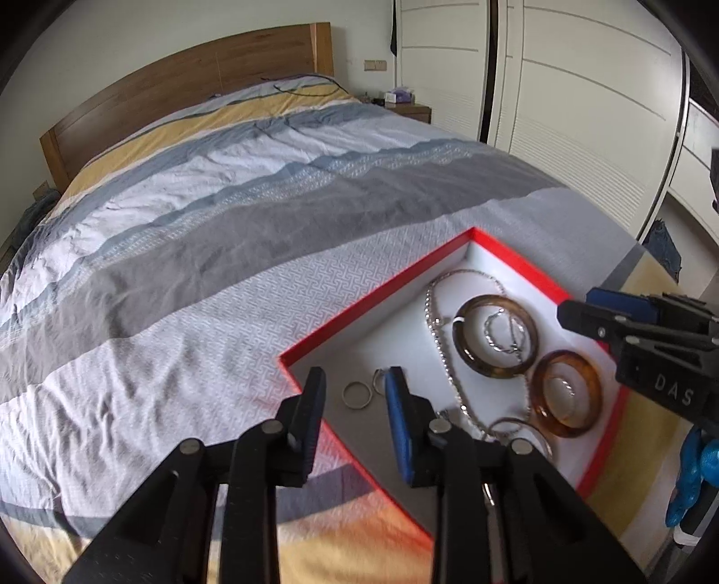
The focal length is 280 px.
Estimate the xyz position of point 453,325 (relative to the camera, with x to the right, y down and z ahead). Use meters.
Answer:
(0.075, 0.018, 0.204)

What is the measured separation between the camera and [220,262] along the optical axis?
0.882ft

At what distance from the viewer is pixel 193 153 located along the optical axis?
62.1 centimetres

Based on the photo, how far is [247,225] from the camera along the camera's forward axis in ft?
1.02

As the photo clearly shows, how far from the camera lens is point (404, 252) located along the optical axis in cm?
26.0

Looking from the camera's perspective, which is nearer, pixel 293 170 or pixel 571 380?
pixel 571 380

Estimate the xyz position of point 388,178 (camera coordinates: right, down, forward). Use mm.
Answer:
(48, -179, 369)

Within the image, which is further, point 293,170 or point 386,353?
point 293,170

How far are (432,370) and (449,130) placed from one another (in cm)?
161.6

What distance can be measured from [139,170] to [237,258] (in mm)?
786

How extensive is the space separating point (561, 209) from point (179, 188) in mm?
692

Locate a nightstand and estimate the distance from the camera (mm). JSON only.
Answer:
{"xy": [411, 110], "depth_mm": 1310}

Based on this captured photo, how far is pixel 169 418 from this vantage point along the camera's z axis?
16.4 cm

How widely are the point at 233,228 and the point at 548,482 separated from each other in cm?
36.0

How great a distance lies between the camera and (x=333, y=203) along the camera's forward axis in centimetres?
32.6

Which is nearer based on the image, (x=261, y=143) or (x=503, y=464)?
(x=503, y=464)

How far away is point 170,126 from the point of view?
0.80 meters

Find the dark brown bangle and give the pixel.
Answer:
[494, 337]

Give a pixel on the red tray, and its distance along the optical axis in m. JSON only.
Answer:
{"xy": [378, 310], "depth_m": 0.200}

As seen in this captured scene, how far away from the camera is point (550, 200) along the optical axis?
339mm

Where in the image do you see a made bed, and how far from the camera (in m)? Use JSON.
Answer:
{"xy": [252, 216], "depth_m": 0.325}
